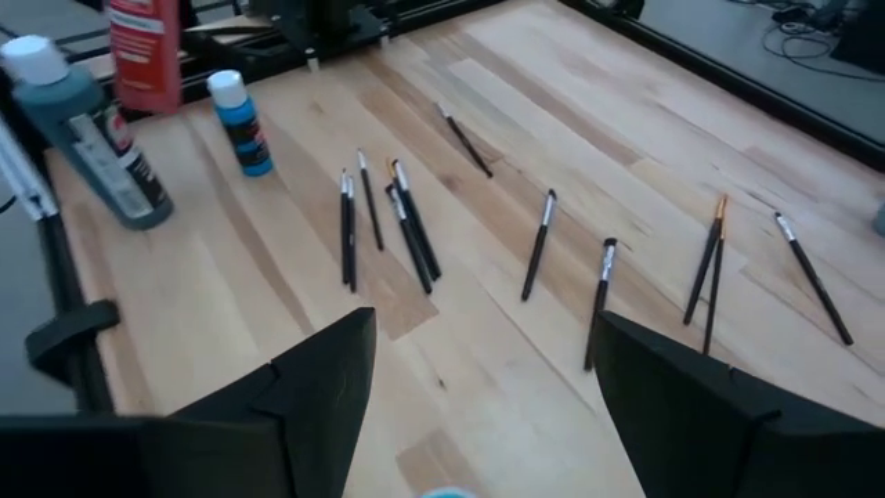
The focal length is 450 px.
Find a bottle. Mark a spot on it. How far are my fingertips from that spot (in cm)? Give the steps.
Where the fingertips would meet: pixel (487, 328), depth ≈ 10.9 cm
Bottle: pixel (69, 109), depth ≈ 31.4 cm
Ahead = object depth - fingertip depth = 31.4 - 10.9 = 20.5 cm
Right of the fingertips ≈ -27.4 cm
Down from the fingertips ≈ -11.8 cm
Distance = √(ahead² + right² + down²) = √(20.5² + (-27.4)² + (-11.8)²) = 36.2 cm
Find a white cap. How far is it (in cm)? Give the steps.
Position in the image: (226, 85)
Opposite edges: (220, 70), (233, 107)
Apparent size = √((233 - 220)² + (107 - 70)²) = 39 px
Physical size ≈ 3.3 cm
Distance from the camera = focal length × physical size / apparent size = 450 × 3.3 / 39 = 38.1 cm
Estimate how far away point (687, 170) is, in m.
0.479
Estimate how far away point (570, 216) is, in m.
0.434
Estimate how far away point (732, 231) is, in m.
0.427
